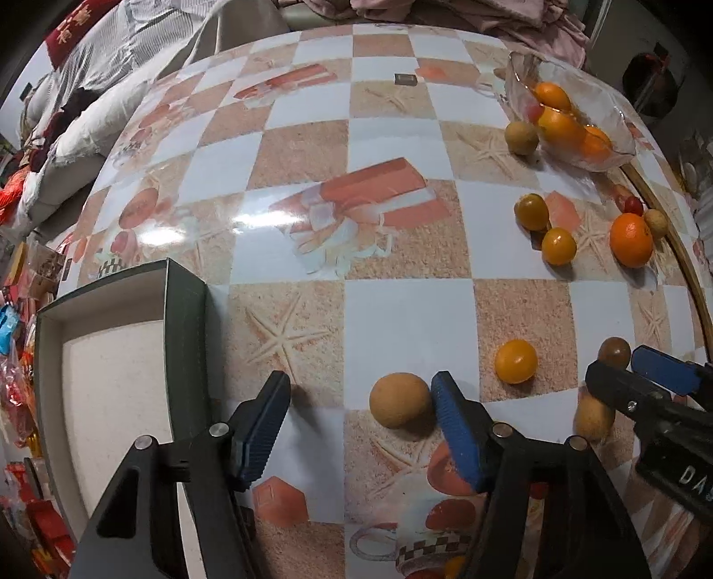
Range to point (276, 341)? No need to be exact. Write numbers in words. Answer: one hundred thirty-two millimetres
which one is more distant point (300, 202) or point (381, 534) Answer: point (300, 202)
Could you work out the distance between point (399, 337) and point (195, 320)? No need to be exact. Write numbers in words. Answer: one hundred five millimetres
What's the depth of point (195, 320) in this frame? No need to be exact. Write numbers in words. Answer: one hundred twenty-six millimetres
What's the spatial distance between point (381, 534) and point (369, 322)? No need to be exact. Write numbers in words. Answer: one hundred twelve millimetres
Point (392, 315) is how far from point (276, 341)? No need to be exact. Write numbers in words. Answer: fifty-nine millimetres
What's the depth to point (369, 322)? No need to be exact. Write numbers in words. Answer: one hundred thirty-one millimetres
Distance of point (392, 315) from the lens? No need to be exact. Write numbers in words. Answer: one hundred thirty-one millimetres
